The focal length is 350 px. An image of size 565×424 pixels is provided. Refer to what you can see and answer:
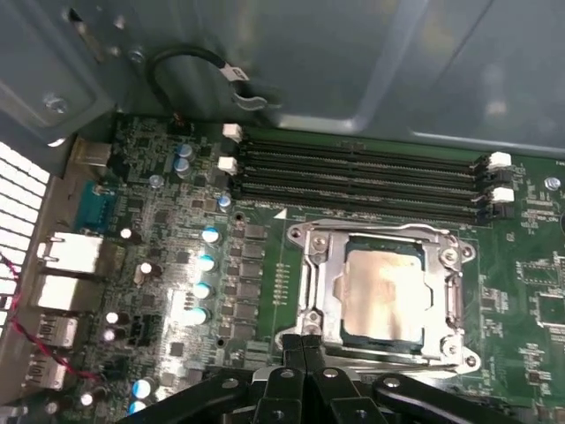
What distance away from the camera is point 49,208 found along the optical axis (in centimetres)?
16.0

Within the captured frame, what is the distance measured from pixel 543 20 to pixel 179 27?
13.8 cm

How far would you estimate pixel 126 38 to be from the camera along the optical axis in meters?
0.150

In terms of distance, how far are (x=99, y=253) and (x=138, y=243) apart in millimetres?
28

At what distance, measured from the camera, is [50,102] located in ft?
0.434

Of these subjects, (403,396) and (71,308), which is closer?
(403,396)

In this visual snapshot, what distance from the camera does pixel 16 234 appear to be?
14.3cm

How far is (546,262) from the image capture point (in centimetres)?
19.0

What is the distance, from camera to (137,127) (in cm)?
20.8

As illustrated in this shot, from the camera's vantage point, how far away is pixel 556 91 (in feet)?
0.514

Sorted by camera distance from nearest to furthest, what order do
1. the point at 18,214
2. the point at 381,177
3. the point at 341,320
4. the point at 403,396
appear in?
the point at 403,396 → the point at 18,214 → the point at 341,320 → the point at 381,177

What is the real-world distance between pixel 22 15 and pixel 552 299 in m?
0.260

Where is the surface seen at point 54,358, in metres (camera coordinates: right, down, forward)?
(-0.095, 0.060, 0.145)

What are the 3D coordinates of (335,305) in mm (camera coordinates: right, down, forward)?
(27, 45, 176)

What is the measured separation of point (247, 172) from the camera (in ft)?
0.647

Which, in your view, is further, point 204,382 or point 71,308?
point 71,308

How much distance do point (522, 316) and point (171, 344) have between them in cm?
18.2

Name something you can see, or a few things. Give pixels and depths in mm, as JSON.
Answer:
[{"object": "cpu cover", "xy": [380, 239], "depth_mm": 188}]
